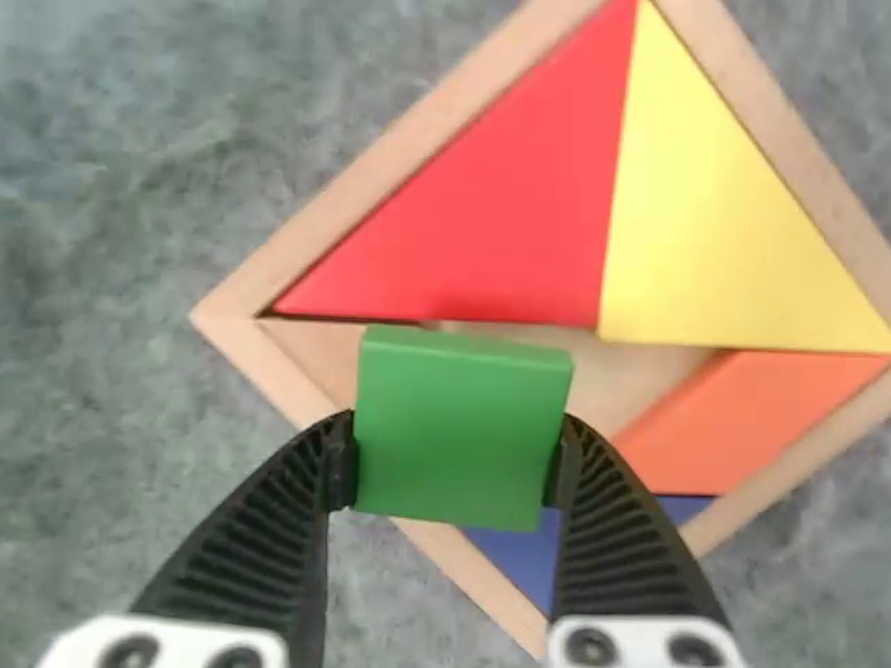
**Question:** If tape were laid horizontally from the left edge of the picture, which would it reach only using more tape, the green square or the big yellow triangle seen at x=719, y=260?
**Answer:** The big yellow triangle.

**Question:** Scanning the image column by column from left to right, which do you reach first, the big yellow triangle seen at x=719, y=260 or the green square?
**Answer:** The green square.

